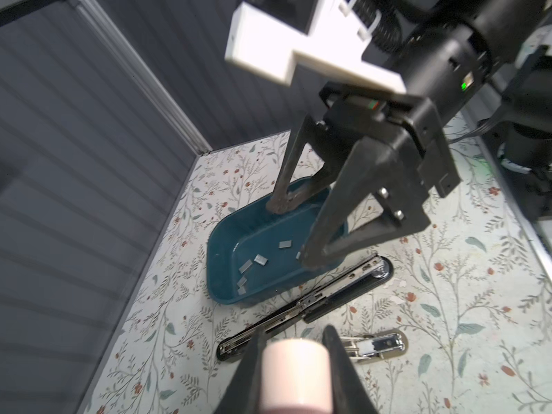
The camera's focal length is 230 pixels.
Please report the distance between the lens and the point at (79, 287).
496 millimetres
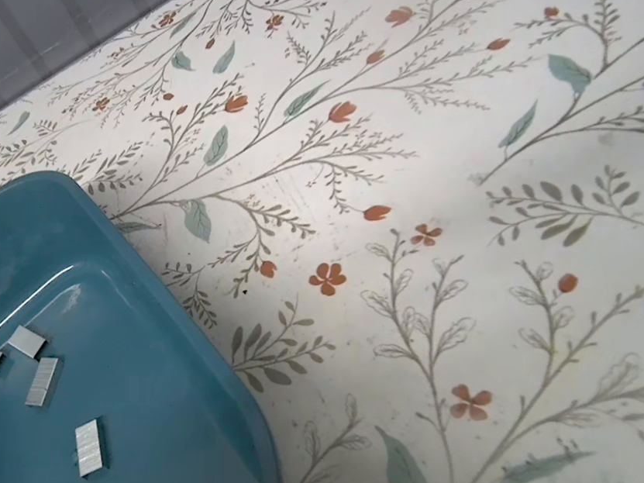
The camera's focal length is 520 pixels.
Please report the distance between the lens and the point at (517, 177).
266 millimetres
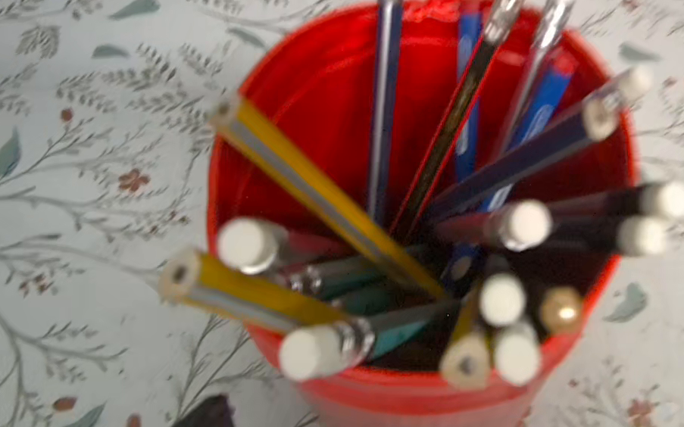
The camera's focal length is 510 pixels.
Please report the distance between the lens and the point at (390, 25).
144 millimetres
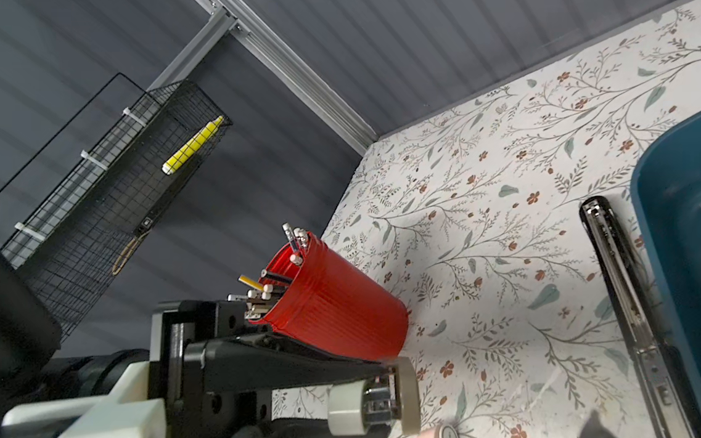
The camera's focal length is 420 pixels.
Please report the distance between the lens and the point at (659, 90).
378 millimetres
